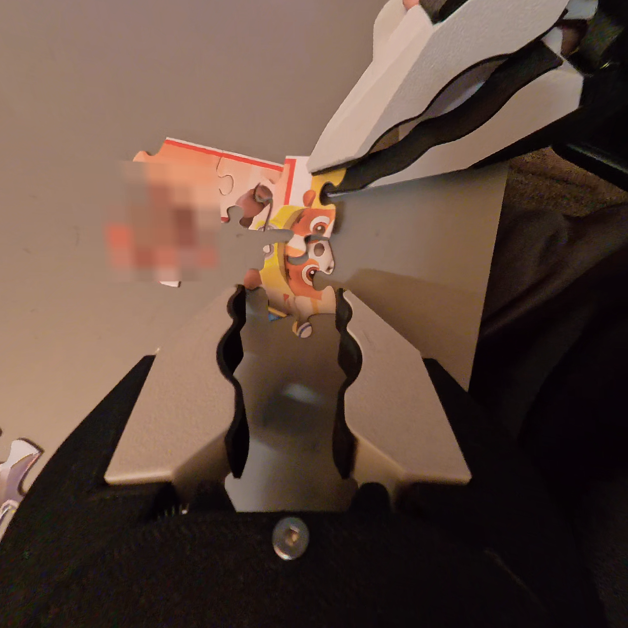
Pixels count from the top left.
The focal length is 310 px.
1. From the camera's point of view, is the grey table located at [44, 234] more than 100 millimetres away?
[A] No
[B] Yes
B
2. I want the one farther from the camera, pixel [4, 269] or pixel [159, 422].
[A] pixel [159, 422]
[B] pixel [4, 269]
B
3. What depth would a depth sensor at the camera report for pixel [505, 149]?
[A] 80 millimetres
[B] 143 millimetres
B
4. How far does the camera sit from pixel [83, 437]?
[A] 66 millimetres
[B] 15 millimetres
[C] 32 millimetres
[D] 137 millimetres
A
